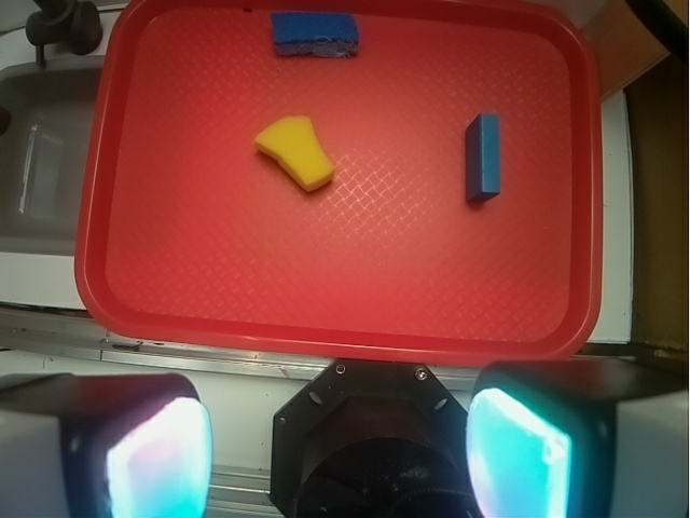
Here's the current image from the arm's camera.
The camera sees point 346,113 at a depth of 29.2 cm.
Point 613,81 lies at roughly 27.2 cm from the camera.
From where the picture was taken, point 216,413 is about 29.0 cm away.
